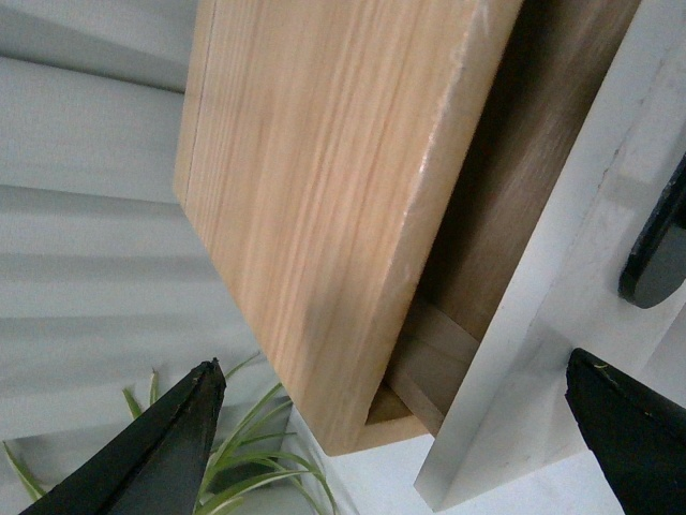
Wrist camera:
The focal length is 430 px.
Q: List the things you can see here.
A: A wooden box with an open drawer, a black handle, a green plant, a pale curtain, a white surface and two dark gripper fingers.
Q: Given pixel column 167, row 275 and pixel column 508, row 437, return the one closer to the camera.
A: Pixel column 508, row 437
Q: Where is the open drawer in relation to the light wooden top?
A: Under the wooden top
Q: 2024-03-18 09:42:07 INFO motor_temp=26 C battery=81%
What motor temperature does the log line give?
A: 26 C
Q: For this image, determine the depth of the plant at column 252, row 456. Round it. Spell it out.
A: Fifty-two centimetres
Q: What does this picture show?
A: A tilted close-up shows a wooden box with a partly open white-fronted drawer, with dark gripper fingers at the bottom edge and a pale curtain behind.
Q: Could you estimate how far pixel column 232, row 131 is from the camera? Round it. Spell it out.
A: Twenty centimetres
